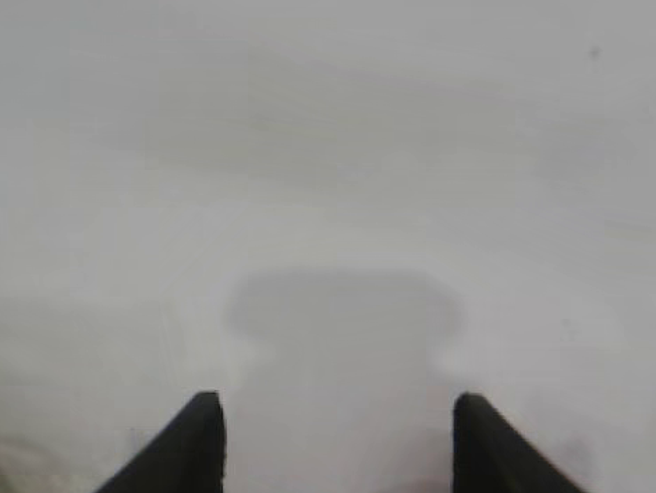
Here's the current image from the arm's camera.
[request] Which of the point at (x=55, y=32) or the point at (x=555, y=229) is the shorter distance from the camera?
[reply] It's the point at (x=555, y=229).
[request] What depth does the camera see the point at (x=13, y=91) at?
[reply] About 0.30 meters from the camera.
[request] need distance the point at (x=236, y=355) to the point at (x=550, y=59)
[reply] 0.18 meters
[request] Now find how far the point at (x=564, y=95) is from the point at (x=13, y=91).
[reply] I get 0.22 meters.
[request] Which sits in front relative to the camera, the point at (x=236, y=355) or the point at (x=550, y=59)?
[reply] That's the point at (x=236, y=355).
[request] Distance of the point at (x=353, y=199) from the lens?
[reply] 0.27 meters or so.
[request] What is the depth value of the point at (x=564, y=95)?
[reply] It's roughly 0.29 meters from the lens.
